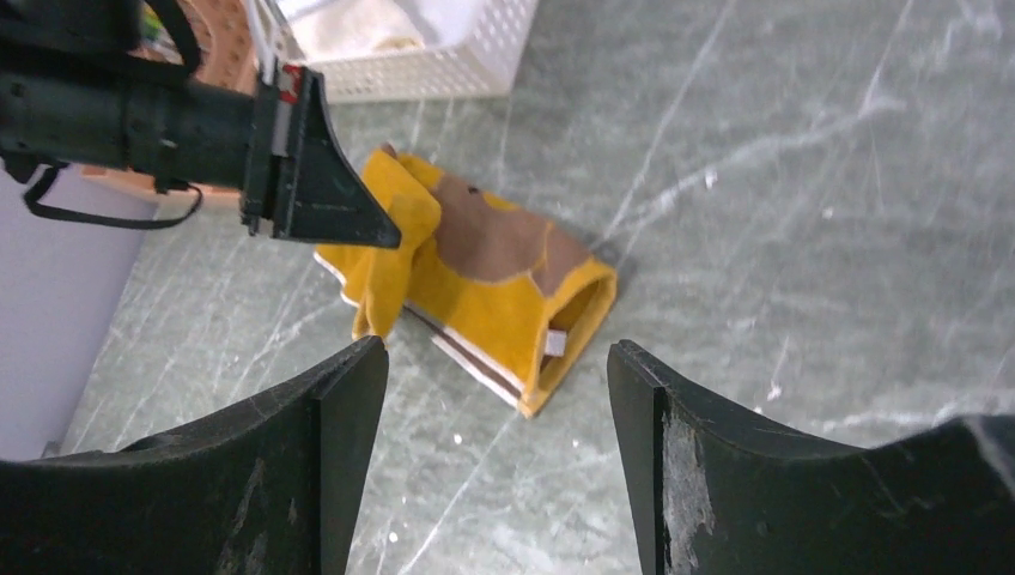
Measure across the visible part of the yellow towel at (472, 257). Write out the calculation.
Real span ≈ 12.9 cm
Opposite edges: (434, 340), (500, 199)
Span in pixels = √((500 − 434)² + (340 − 199)²) = 156 px
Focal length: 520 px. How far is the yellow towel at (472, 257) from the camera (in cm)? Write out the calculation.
Depth = focal length × real span / span in pixels = 520 × 12.9 / 156 = 43.0 cm
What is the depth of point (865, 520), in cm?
4.4
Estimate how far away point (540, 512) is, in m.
0.356
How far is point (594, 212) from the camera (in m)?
0.397
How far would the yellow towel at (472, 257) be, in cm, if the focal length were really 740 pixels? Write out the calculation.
Depth = focal length × real span / span in pixels = 740 × 12.9 / 156 = 61.2 cm
